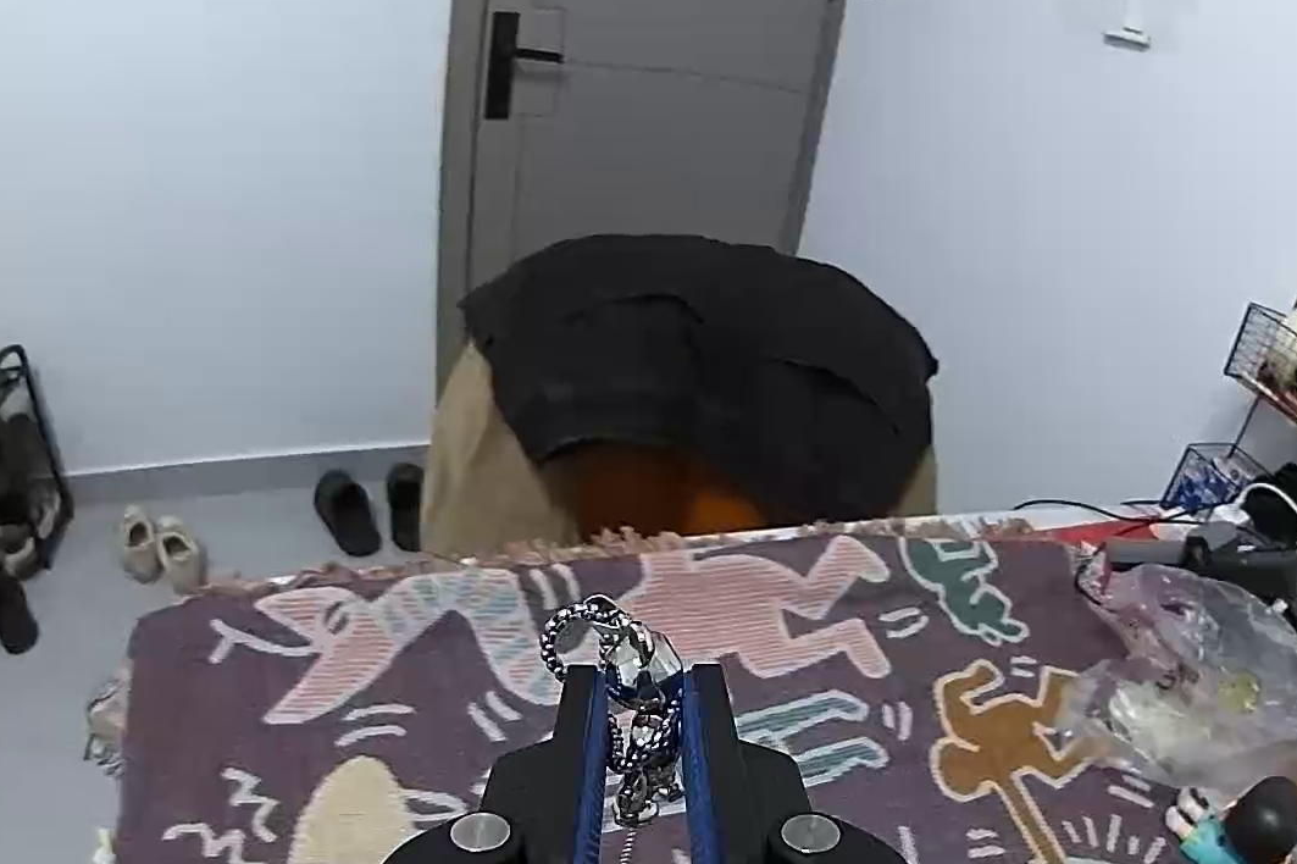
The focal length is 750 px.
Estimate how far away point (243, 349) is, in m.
1.541
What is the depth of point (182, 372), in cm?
151.3
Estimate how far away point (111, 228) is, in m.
1.257
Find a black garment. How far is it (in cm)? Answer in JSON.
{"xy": [764, 363], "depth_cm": 72.9}
